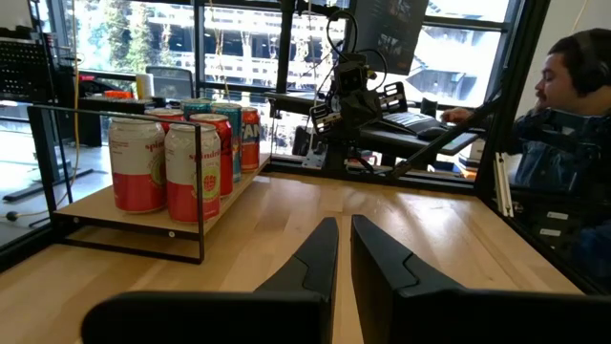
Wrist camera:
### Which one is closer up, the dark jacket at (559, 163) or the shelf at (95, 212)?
The shelf.

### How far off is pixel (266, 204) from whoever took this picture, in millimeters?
584 millimeters.

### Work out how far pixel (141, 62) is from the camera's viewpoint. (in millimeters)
3153 millimeters.

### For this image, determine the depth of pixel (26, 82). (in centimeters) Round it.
187 centimeters.

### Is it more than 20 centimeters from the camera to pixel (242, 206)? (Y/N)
Y.

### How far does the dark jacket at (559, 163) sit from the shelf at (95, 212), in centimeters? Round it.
97 centimeters.

